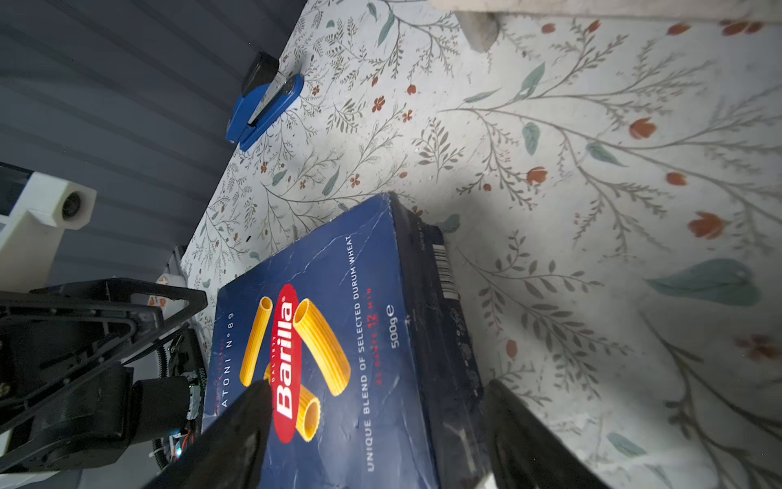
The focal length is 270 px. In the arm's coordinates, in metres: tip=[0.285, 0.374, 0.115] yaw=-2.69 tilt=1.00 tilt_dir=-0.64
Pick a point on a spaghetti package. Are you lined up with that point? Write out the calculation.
Spaghetti package: pixel (340, 323)
Going straight down, the gripper lands at: (416, 386)
Error right in the picture ≈ -0.046 m
Error up in the picture ≈ 0.028 m
Picture right, in the arm's axes = (cos(yaw), sin(yaw)) = (cos(-2.69), sin(-2.69)) = (-0.900, -0.436)
Picture up, in the arm's axes = (-sin(yaw), cos(yaw)) = (0.436, -0.900)
Move = error right * picture right + error up * picture up = -0.046 * (-0.900, -0.436) + 0.028 * (0.436, -0.900) = (0.054, -0.005) m
Target = tip + move = (0.285, 0.374) + (0.054, -0.005) = (0.339, 0.369) m
Length of the move = sqrt(0.054^2 + (-0.005)^2) = 0.054 m
Lined up (within 0.02 m)? 0.054 >= 0.02, so no
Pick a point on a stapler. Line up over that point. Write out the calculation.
Stapler: pixel (270, 90)
Going straight down, the gripper lands at: (416, 386)
Error right in the picture ≈ -0.240 m
Error up in the picture ≈ 0.353 m
Picture right, in the arm's axes = (cos(yaw), sin(yaw)) = (cos(-2.69), sin(-2.69)) = (-0.900, -0.436)
Picture up, in the arm's axes = (-sin(yaw), cos(yaw)) = (0.436, -0.900)
Move = error right * picture right + error up * picture up = -0.240 * (-0.900, -0.436) + 0.353 * (0.436, -0.900) = (0.370, -0.213) m
Target = tip + move = (0.285, 0.374) + (0.370, -0.213) = (0.655, 0.161) m
Length of the move = sqrt(0.370^2 + (-0.213)^2) = 0.427 m
Lined up to begin with (within 0.02 m)? 0.427 >= 0.02, so no
